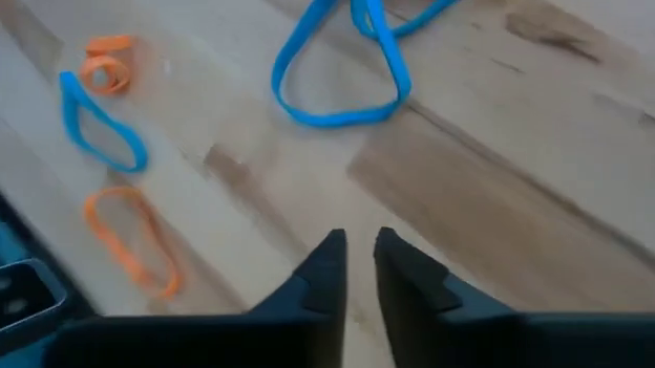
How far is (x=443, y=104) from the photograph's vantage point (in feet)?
0.41

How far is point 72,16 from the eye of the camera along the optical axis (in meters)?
0.20

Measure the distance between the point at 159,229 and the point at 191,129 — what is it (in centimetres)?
6.2

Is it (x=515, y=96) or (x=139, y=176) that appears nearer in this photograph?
(x=515, y=96)

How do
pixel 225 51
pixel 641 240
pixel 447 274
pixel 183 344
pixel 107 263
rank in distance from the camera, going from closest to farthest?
1. pixel 183 344
2. pixel 447 274
3. pixel 641 240
4. pixel 225 51
5. pixel 107 263

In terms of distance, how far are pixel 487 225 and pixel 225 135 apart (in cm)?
12.2

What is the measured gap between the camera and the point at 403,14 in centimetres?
12.4

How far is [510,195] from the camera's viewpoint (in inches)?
4.67

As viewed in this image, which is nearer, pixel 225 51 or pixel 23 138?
pixel 225 51

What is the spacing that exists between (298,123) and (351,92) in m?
0.03

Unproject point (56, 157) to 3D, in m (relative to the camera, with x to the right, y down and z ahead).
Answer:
(-0.178, -0.017, 0.224)

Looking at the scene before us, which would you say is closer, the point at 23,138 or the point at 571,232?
the point at 571,232

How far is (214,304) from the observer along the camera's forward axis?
18.3 centimetres

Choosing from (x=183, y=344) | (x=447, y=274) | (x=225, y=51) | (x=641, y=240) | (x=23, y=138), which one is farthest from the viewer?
(x=23, y=138)

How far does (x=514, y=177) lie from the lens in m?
0.12

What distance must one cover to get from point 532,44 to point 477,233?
2.64 inches

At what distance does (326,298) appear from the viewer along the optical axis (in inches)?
2.45

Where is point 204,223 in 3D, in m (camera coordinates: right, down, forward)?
(-0.064, 0.021, 0.178)

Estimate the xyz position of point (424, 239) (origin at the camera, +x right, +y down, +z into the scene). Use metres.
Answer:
(0.038, 0.022, 0.133)

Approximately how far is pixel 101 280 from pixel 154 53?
0.15 meters

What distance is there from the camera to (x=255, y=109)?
15.7 centimetres

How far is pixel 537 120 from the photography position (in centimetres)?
11.2

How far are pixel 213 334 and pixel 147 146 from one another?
182 mm
